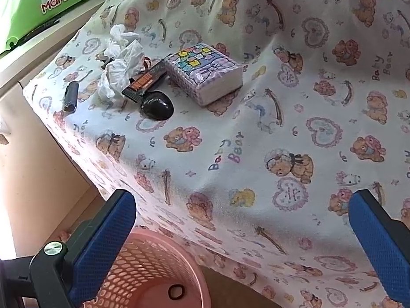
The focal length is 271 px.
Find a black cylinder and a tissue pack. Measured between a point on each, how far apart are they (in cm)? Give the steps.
Black cylinder: pixel (70, 95), depth ≈ 27.1 cm
Tissue pack: pixel (206, 73), depth ≈ 25.3 cm
Offset in the image plane ≈ 16.8 cm
Depth offset = 27.1 - 25.3 = 1.8 cm
Straight-line distance = √(offset in the image plane² + depth offset²) = √(16.8² + 1.8²) = 16.9 cm
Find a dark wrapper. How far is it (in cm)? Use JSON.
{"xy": [144, 82], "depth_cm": 27.6}
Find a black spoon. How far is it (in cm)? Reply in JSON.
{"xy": [156, 105], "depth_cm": 25.6}
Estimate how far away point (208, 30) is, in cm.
33.0
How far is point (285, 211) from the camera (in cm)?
18.1
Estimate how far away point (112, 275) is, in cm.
40.2
